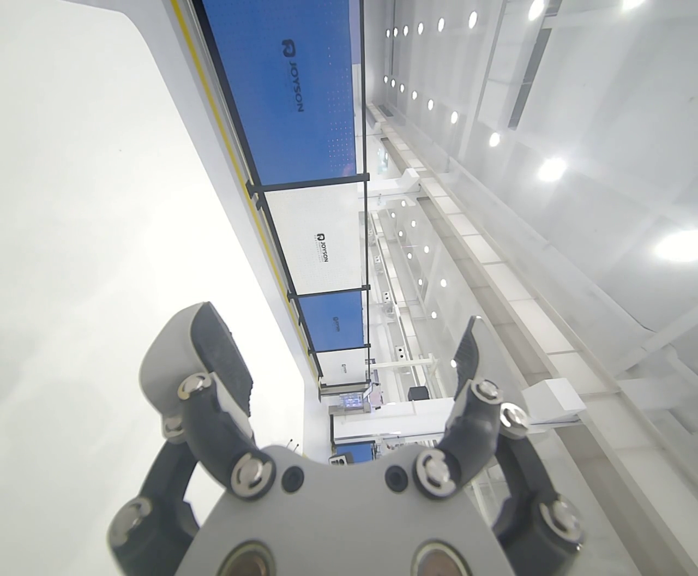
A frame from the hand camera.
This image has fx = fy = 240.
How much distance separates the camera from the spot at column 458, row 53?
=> 4.352 metres
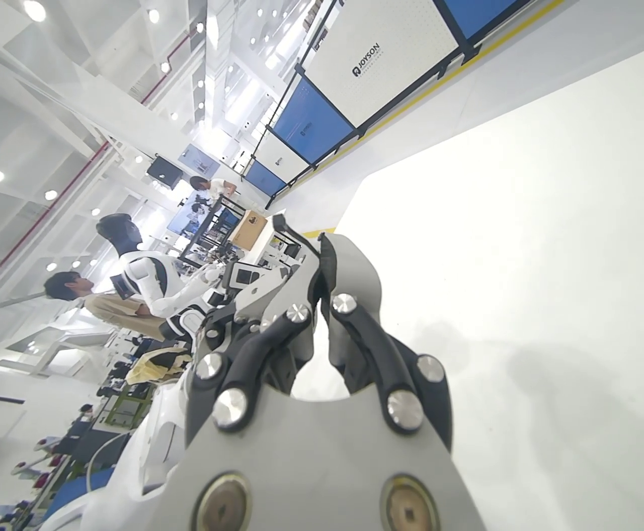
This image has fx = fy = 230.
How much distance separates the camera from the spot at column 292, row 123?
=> 3.270 metres
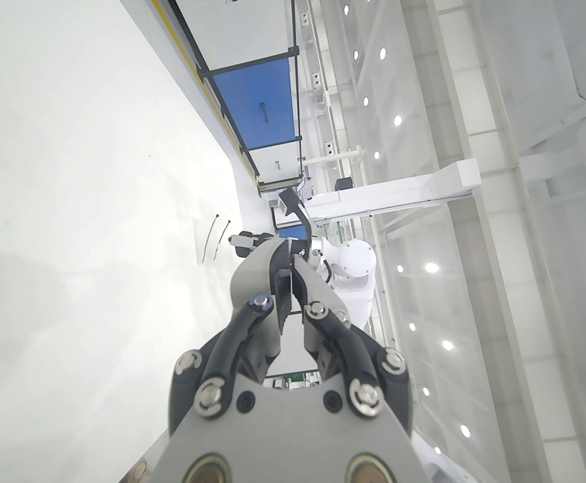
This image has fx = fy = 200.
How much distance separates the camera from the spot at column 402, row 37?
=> 3.188 metres
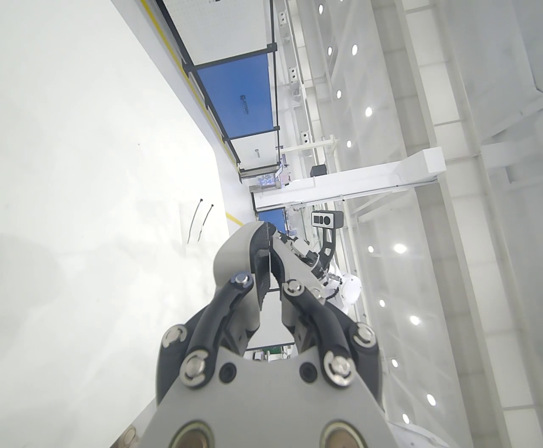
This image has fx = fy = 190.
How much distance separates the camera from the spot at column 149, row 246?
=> 0.292 metres
